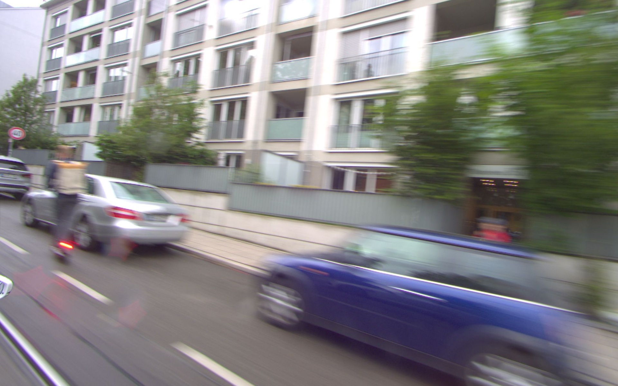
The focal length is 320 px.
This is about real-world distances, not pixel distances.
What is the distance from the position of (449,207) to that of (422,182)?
5.49 ft

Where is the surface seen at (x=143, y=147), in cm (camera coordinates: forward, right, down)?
(1342, -707, -220)

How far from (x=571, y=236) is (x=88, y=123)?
94.8 feet

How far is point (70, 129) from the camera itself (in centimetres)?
2534

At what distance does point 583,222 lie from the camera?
6.39 meters

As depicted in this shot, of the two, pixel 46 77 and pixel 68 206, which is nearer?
pixel 68 206

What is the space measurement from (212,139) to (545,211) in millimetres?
15258

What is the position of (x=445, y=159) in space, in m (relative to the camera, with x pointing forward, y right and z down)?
(7.06, 3.00, -0.91)

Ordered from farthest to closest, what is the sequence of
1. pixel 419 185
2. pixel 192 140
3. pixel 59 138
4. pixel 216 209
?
pixel 59 138
pixel 192 140
pixel 216 209
pixel 419 185

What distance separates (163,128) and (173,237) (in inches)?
306

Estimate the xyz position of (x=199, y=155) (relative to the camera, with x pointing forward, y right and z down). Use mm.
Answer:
(15856, -5544, -2213)

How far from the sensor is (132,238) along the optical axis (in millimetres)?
6013

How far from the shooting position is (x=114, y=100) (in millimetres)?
22573

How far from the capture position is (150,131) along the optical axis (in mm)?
13128

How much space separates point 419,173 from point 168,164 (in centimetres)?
937

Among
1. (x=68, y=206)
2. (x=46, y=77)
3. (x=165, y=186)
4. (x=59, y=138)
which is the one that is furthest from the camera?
(x=46, y=77)

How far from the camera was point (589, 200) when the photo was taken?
6.04 m

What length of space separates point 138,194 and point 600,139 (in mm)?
9527

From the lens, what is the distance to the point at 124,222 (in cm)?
595

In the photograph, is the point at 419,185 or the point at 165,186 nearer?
the point at 419,185

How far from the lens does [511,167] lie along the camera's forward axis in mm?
9813

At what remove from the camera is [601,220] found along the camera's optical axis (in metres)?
6.01

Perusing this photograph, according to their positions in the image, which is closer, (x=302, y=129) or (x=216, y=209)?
(x=216, y=209)
